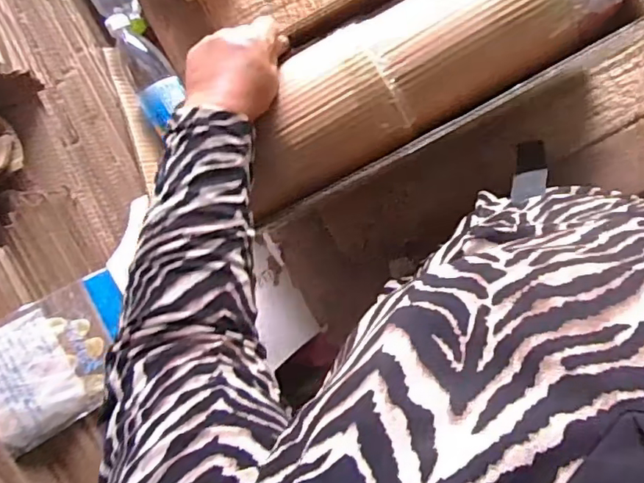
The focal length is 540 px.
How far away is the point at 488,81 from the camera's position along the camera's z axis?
484 millimetres

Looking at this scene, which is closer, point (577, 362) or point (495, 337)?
point (577, 362)

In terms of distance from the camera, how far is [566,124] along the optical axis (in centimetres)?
67.8

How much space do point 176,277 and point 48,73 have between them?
456 mm

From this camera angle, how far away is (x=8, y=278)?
60.7 centimetres

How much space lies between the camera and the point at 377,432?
22.2 centimetres

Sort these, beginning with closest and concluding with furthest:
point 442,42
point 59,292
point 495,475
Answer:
1. point 495,475
2. point 442,42
3. point 59,292

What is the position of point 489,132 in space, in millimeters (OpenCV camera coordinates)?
(228, -148, 712)

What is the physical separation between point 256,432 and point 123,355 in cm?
13.3

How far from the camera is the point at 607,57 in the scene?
0.647 m

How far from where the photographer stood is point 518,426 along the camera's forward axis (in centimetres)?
19.4

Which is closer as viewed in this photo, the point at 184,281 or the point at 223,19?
the point at 184,281

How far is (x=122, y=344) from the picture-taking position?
390 mm

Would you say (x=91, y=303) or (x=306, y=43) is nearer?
(x=306, y=43)

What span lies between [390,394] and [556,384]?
0.219 feet

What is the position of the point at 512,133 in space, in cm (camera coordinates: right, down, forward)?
(25.6, -14.5, 70.2)

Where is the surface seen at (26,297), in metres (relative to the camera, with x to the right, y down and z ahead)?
(-0.314, 0.058, 0.621)

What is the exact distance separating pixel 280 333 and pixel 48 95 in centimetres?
45.8

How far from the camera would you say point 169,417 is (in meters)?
0.313

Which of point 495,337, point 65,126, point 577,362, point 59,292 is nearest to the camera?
point 577,362

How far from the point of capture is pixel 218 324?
40.7 centimetres

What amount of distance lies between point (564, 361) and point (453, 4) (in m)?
0.381

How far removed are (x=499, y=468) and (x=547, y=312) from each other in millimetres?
75
